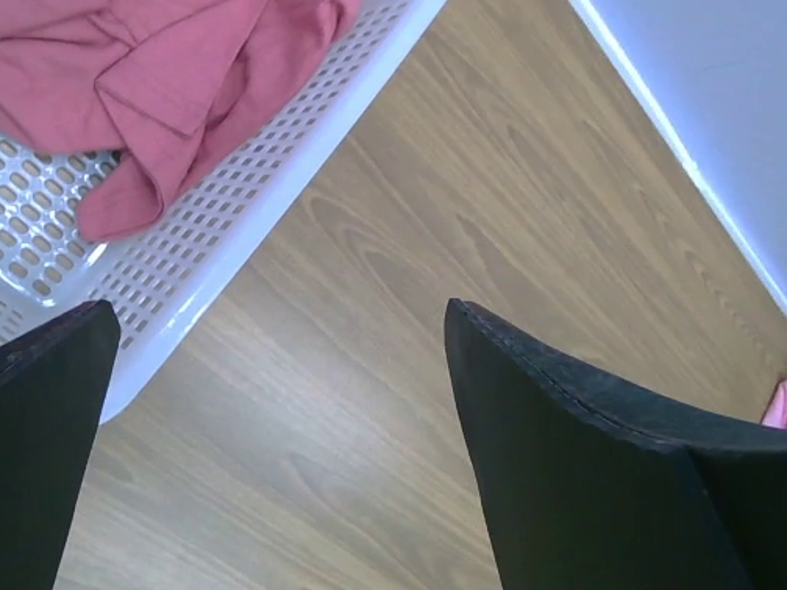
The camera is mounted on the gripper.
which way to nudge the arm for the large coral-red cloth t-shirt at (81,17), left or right left
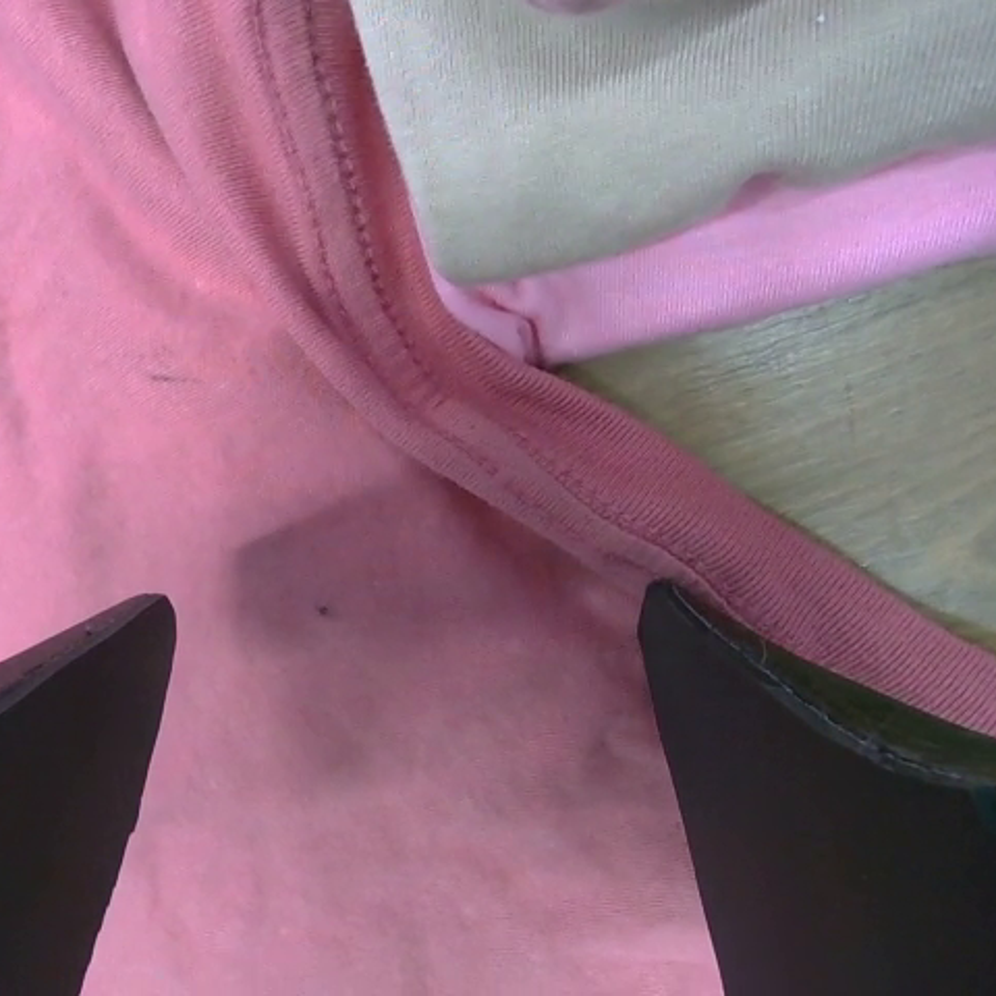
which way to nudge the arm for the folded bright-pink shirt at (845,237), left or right right
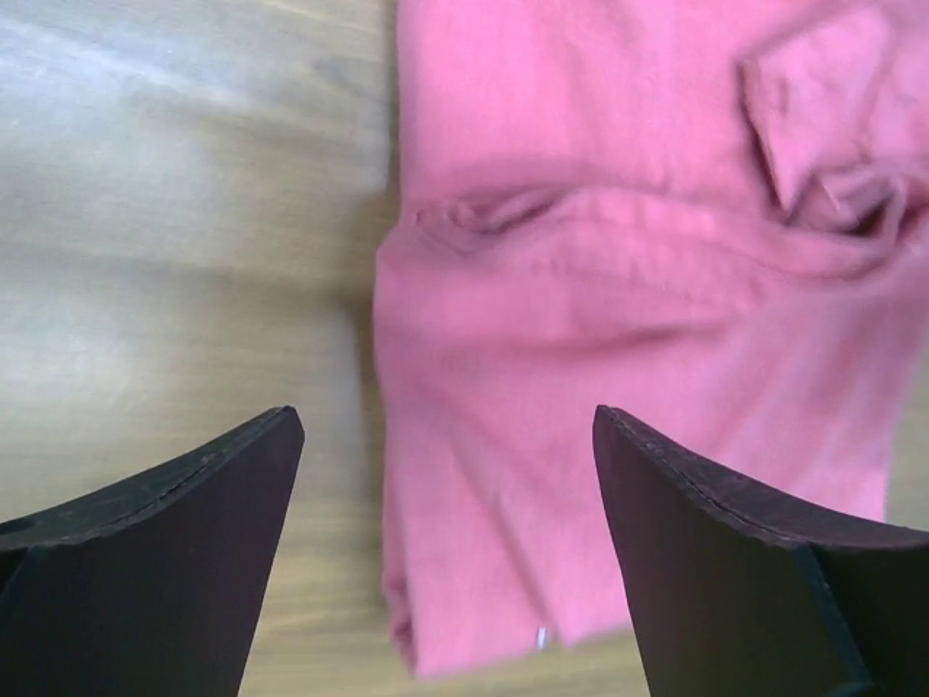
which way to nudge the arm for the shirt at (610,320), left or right right
